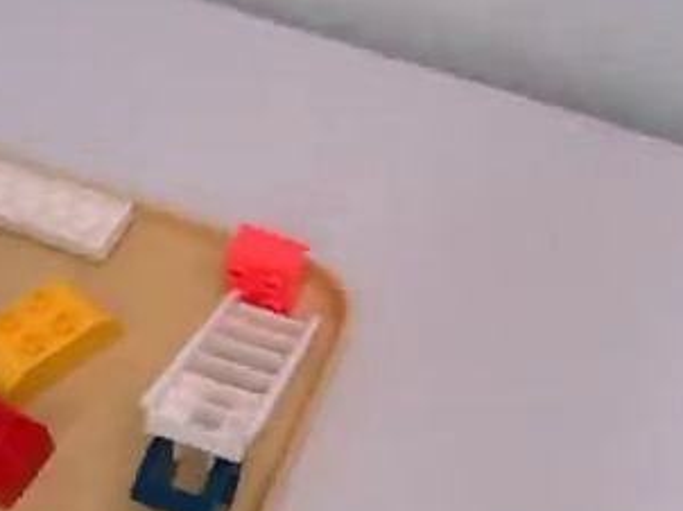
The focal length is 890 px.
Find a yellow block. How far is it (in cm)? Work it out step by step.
Position in the image: (50, 331)
Endpoints: (13, 305), (62, 376)
Span in pixels = √((62 − 13)² + (376 − 305)²) = 86 px
Actual span ≈ 3.6 cm
Distance = focal length × actual span / span in pixels = 890 × 3.6 / 86 = 37.3 cm
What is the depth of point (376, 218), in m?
0.451
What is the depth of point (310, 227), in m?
0.445
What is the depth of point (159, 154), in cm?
46.4
